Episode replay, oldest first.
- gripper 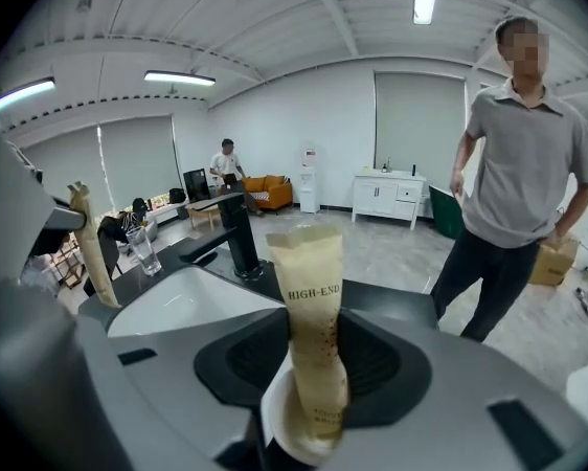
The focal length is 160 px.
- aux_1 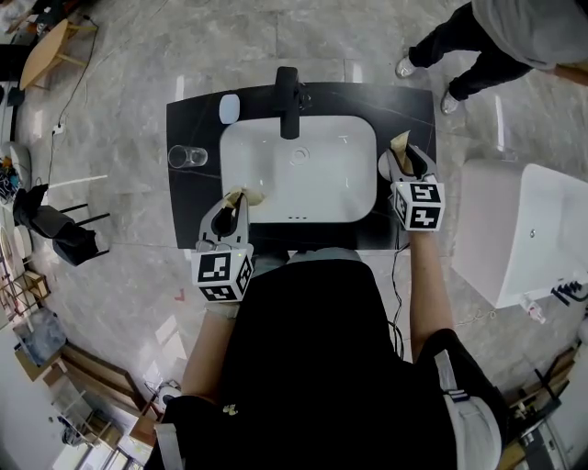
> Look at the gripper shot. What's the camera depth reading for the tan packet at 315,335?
9 cm
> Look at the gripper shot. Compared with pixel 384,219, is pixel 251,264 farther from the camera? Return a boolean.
false
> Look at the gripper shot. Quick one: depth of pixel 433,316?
19 cm
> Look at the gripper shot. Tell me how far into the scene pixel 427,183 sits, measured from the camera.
199 cm
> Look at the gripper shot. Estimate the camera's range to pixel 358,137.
223 cm
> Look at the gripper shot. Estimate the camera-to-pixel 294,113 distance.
255 cm
